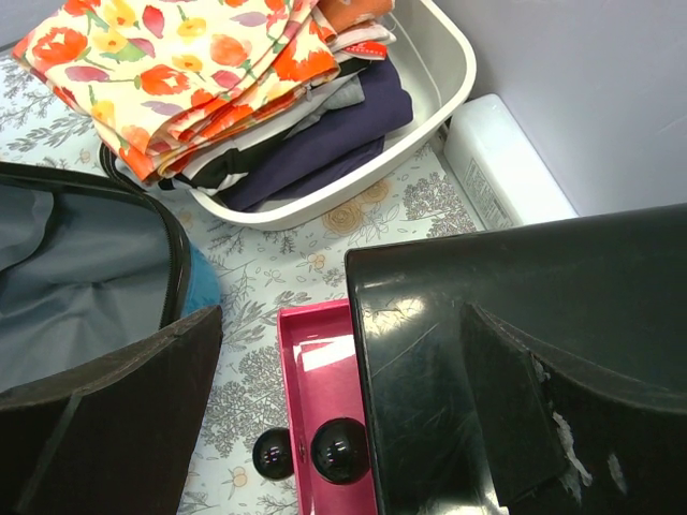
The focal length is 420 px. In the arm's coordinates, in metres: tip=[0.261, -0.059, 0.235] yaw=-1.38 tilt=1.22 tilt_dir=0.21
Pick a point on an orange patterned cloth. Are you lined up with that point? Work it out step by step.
Orange patterned cloth: at (170, 75)
Where the gripper would land if lowered vertically: (346, 338)
Error right in the image ~ -0.128 m
Error up in the image ~ 0.193 m
Image right, in the arm's axes = (cos(yaw), sin(yaw)) = (cos(-1.38), sin(-1.38)) = (0.190, -0.982)
Image up, in the arm's axes = (-sin(yaw), cos(yaw)) = (0.982, 0.190)
Move = error right * image right + error up * image up = -0.128 * (0.190, -0.982) + 0.193 * (0.982, 0.190) = (0.165, 0.162) m
New position = tip + move = (0.261, -0.059) + (0.165, 0.162) = (0.426, 0.103) m
Length of the move = sqrt(0.165**2 + 0.162**2) = 0.231 m
Lined up (within 0.02 m)? 0.231 >= 0.02, so no
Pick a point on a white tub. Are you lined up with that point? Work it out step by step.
White tub: at (433, 56)
Where the gripper would land if lowered vertically: (346, 338)
Error right in the image ~ 0.076 m
Error up in the image ~ 0.294 m
Image right, in the arm's axes = (cos(yaw), sin(yaw)) = (cos(-1.38), sin(-1.38)) = (0.190, -0.982)
Image up, in the arm's axes = (-sin(yaw), cos(yaw)) = (0.982, 0.190)
Move = error right * image right + error up * image up = 0.076 * (0.190, -0.982) + 0.294 * (0.982, 0.190) = (0.303, -0.019) m
New position = tip + move = (0.261, -0.059) + (0.303, -0.019) = (0.564, -0.078) m
Length of the move = sqrt(0.303**2 + (-0.019)**2) = 0.304 m
Lined up (within 0.02 m)? 0.304 >= 0.02, so no
